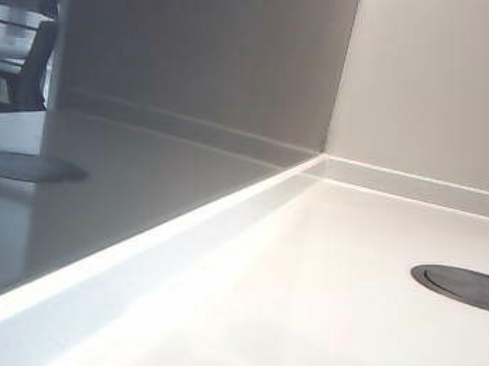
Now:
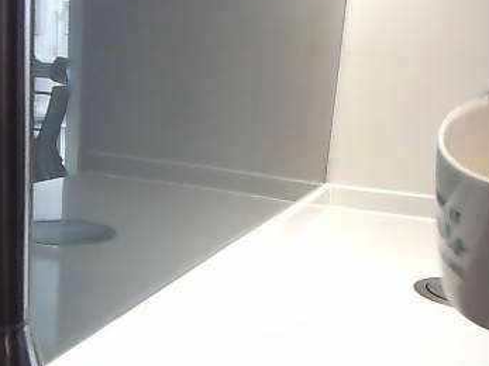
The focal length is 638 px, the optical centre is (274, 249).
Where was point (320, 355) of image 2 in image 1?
[302, 338]
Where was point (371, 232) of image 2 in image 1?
[365, 212]
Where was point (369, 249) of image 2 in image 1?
[363, 229]
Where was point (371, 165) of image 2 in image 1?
[372, 141]
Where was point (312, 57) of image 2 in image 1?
[324, 11]
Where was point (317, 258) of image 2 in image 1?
[306, 231]
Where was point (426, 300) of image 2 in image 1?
[423, 288]
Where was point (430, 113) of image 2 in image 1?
[442, 92]
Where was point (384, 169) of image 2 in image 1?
[385, 147]
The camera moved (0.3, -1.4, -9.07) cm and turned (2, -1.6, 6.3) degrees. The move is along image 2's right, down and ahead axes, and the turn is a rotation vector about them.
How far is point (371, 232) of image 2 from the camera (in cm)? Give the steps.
Same point in image 1: (365, 212)
Lens distortion: small
With the camera's turn undone = (365, 212) rotated by (-2, 1.6, -6.3) degrees = (380, 223)
Shift in x = 380 - 371 = 9 px, too small to triangulate
Estimated depth ≈ 122.6 cm
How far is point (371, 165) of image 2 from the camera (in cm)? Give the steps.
Same point in image 1: (372, 141)
Lens distortion: small
With the camera's turn undone = (372, 141) rotated by (-2, 1.6, -6.3) degrees = (378, 152)
Shift in y = 152 - 165 = -13 px
Pixels from centre = 152 - 249 = -97 px
Depth = (focal length × move down - pixels from centre × move ahead) / shift = (638 × (-1.4) - (-97) × (-9.07)) / (-13) = (-893.2 - 879.79) / (-13) = -1772.99 / (-13) = 136.4 cm
